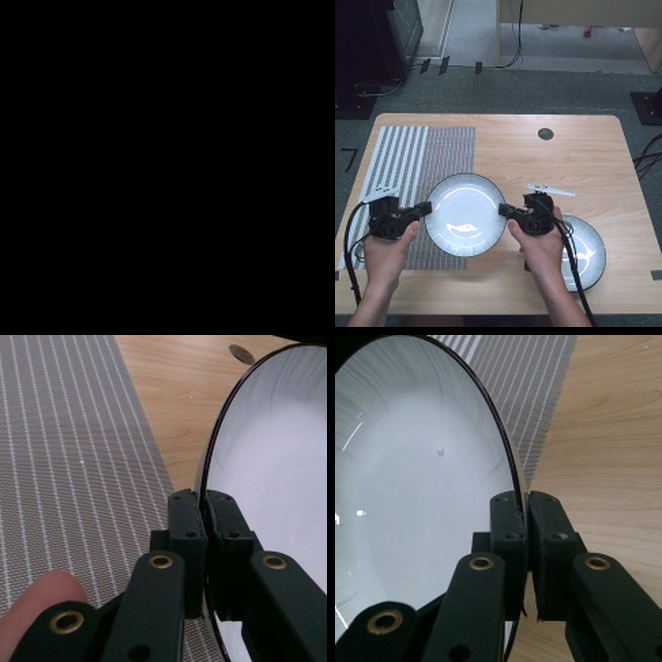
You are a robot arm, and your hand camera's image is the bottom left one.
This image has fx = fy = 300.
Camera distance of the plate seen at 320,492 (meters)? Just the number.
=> 0.17
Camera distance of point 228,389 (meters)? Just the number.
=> 0.40
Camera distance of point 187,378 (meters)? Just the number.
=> 0.37
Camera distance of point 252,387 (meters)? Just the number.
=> 0.14
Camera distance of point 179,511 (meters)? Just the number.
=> 0.09
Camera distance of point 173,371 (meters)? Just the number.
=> 0.37
